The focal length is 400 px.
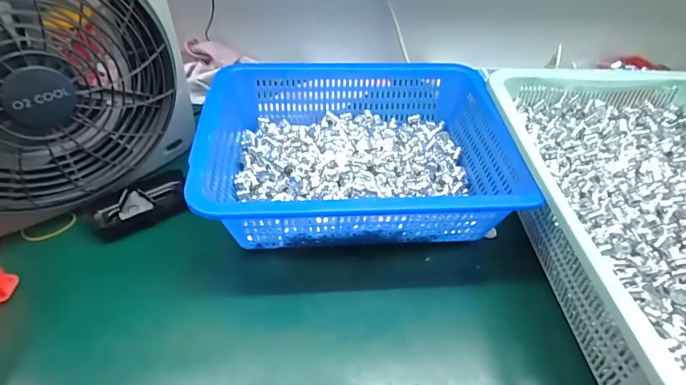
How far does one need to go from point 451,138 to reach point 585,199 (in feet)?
0.647

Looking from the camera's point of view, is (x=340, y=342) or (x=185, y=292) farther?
(x=185, y=292)

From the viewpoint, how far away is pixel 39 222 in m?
0.443

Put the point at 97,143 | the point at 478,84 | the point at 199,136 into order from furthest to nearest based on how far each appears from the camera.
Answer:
the point at 478,84
the point at 97,143
the point at 199,136

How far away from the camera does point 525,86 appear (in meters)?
0.524

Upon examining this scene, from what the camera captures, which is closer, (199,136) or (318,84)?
(199,136)

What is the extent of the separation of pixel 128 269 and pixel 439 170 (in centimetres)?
37.5

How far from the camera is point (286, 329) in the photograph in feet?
1.259

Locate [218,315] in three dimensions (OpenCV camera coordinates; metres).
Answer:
(-0.127, 0.125, 0.402)

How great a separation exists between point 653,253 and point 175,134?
1.737 feet

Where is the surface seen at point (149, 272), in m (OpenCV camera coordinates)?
(-0.209, 0.087, 0.428)

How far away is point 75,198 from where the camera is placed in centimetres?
44.8

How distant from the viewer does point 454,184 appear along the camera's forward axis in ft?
1.576

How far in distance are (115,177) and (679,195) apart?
0.634 meters

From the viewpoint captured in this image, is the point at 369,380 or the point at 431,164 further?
the point at 431,164

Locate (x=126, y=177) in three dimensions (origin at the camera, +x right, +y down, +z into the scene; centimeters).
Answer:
(-26.6, -1.8, 48.6)

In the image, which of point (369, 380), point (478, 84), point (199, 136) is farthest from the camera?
point (478, 84)

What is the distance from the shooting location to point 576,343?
37.7cm

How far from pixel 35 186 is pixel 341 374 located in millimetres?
364

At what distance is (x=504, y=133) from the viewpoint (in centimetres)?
45.1

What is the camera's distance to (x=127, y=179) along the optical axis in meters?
0.487

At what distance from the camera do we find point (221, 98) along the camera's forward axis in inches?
18.54

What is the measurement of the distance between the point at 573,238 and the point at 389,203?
0.508 ft
